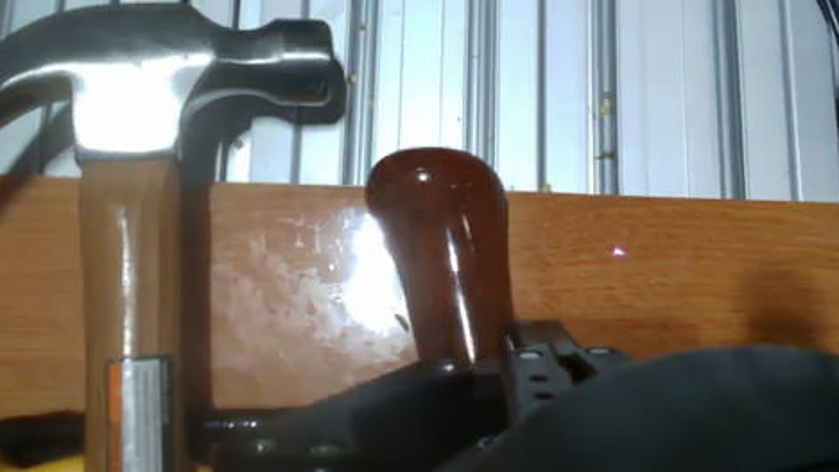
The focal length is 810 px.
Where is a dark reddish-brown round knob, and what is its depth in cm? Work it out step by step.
Position in the image: (434, 192)
Endpoints: (393, 257), (505, 251)
Apparent span = √((505 - 393)² + (257 - 251)²) = 112 px
Actual span ≈ 3.4 cm
Distance = focal length · actual span / apparent span = 810 · 3.4 / 112 = 24.6 cm
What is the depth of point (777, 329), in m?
0.28
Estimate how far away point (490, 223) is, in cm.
24.1
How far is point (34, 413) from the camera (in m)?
0.28
